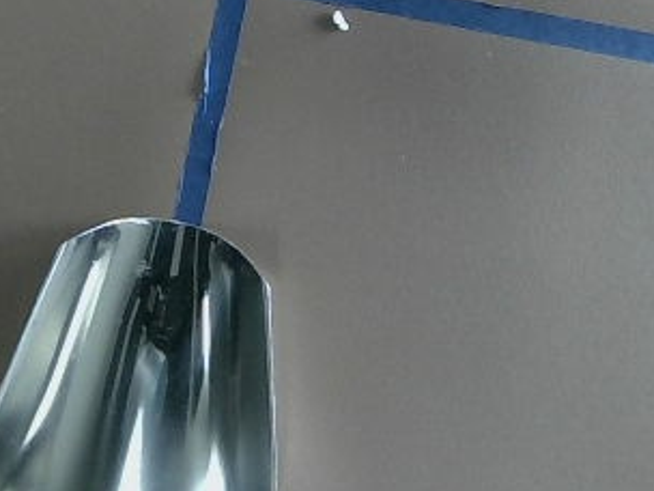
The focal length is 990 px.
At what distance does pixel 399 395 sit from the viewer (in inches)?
13.79

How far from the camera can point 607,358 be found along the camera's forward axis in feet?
1.16

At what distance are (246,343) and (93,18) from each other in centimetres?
12.4

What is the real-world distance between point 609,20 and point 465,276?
0.10 m

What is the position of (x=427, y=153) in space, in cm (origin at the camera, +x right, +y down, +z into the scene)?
(3.4, -3.2, 34.6)

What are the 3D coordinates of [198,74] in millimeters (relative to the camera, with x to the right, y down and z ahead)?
(-44, -59, 339)

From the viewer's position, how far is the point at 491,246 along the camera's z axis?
0.35 m

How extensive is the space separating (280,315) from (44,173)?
9.6cm

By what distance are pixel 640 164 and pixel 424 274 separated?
0.08 m

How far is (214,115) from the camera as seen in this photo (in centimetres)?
34.0

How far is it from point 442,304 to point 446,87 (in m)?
0.07

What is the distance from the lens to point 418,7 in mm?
342

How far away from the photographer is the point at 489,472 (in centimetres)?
35.4

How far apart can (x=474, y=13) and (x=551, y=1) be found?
0.088ft

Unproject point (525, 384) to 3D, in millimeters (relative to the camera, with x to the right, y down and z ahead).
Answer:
(67, 46, 353)

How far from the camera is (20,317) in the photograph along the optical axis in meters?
0.34

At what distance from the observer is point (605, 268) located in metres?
0.35

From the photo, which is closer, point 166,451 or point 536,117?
point 166,451

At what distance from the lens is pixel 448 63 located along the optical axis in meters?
0.34
